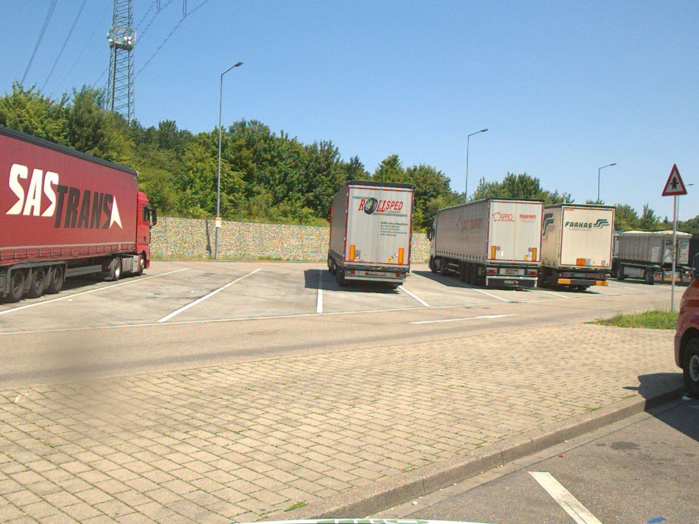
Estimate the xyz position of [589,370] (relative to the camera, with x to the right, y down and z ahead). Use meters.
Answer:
(3.06, 1.33, 9.10)

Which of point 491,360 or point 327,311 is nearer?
point 491,360

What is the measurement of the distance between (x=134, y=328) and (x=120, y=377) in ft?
22.5

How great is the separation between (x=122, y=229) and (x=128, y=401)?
20.7m

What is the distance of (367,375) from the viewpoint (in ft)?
26.8

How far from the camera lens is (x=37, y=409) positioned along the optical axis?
602 cm

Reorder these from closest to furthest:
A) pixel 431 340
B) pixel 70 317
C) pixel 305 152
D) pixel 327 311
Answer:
pixel 431 340
pixel 70 317
pixel 327 311
pixel 305 152

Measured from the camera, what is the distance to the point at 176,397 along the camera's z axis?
22.1 ft

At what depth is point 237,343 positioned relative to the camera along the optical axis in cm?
1159

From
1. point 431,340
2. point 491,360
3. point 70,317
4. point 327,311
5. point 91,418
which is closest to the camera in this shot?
point 91,418

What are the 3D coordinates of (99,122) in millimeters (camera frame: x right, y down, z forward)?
(-15920, -8426, 44523)

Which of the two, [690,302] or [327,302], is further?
[327,302]

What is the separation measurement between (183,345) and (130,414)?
5.42 metres

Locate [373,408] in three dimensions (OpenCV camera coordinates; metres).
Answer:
(0.23, 1.30, 6.62)

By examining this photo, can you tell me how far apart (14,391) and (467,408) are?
430 centimetres

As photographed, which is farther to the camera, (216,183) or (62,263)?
(216,183)

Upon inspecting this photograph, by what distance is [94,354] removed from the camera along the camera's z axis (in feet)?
33.3

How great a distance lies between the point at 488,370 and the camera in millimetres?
9045

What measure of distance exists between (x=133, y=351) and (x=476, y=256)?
25.4 meters

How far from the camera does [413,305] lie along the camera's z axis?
73.2 feet

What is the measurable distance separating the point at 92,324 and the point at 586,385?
10.3 metres

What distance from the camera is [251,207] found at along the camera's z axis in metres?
53.9

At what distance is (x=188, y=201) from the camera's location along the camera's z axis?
49893 millimetres
